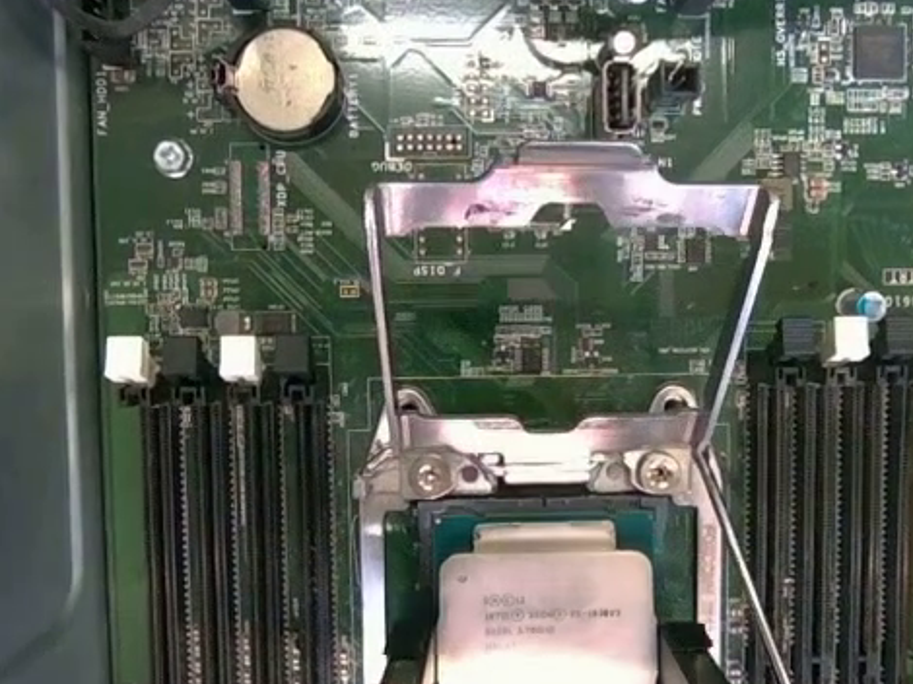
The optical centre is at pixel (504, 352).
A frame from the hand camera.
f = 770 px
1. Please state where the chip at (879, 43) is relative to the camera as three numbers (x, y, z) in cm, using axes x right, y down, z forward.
(7.9, -6.5, 16.1)
